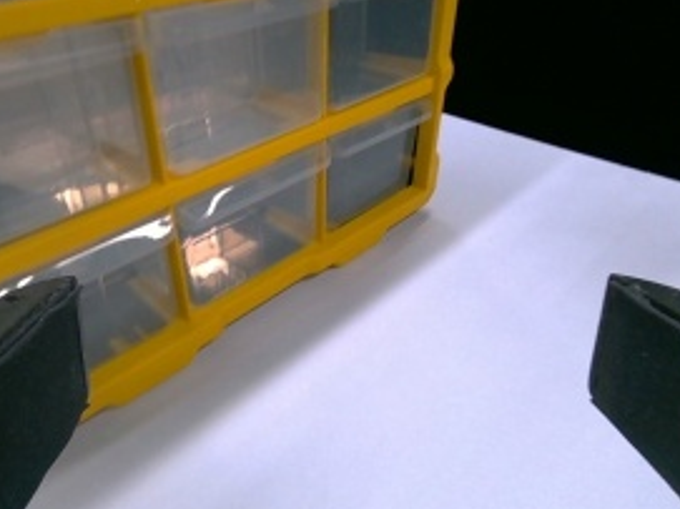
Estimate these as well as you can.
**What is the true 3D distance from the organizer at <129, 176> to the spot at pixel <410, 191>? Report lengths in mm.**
about 268 millimetres

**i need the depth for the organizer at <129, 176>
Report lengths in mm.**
about 257 millimetres

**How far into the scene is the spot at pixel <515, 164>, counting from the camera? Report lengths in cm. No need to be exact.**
about 58 centimetres

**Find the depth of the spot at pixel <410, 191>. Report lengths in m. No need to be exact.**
about 0.47 metres

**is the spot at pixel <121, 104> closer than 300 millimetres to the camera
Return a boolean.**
true

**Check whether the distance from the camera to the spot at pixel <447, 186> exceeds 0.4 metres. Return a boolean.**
true

